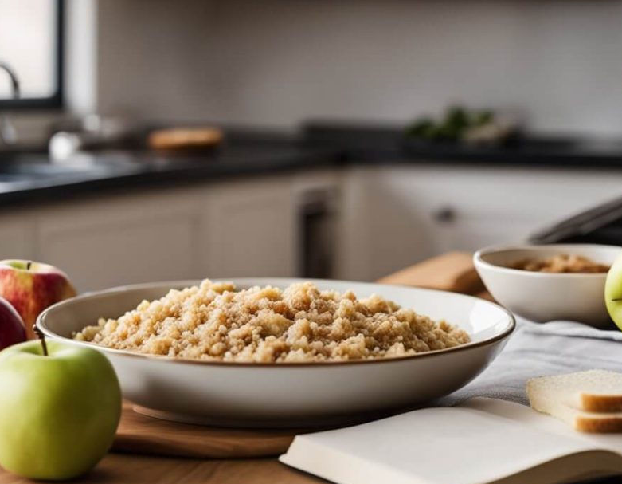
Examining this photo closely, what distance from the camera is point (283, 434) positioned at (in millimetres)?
978

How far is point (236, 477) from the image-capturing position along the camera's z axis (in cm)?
90

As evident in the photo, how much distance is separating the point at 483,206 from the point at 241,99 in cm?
140

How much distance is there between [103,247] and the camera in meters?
2.86

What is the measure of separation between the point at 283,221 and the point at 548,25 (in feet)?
4.26

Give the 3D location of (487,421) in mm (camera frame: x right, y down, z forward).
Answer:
(139, 141, 926)

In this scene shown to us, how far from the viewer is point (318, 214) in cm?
375

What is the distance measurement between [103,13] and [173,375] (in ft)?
11.1

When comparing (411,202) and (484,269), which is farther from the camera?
(411,202)

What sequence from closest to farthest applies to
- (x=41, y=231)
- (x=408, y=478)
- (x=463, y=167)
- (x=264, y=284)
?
(x=408, y=478) → (x=264, y=284) → (x=41, y=231) → (x=463, y=167)

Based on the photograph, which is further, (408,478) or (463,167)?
(463,167)

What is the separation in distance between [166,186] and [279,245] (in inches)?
23.8

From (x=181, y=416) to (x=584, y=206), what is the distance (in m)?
2.68

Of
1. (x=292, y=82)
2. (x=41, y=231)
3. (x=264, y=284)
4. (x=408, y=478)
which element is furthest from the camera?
(x=292, y=82)

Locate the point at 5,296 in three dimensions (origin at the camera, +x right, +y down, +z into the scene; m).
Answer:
(-0.31, 0.05, 1.18)

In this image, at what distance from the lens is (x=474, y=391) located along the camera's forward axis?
1092 millimetres

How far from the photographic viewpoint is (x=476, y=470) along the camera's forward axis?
2.74 feet

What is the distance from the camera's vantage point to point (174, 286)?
4.03ft

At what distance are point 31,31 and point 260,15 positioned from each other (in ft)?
3.20

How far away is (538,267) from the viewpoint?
1455 millimetres

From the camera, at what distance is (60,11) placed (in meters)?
4.08

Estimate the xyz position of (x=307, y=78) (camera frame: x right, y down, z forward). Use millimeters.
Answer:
(-16, -633, 4572)

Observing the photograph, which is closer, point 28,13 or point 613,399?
point 613,399
